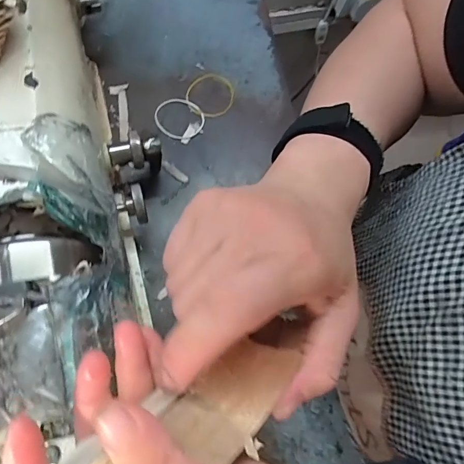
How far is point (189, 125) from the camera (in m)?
0.429
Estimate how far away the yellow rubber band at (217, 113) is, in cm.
44.1
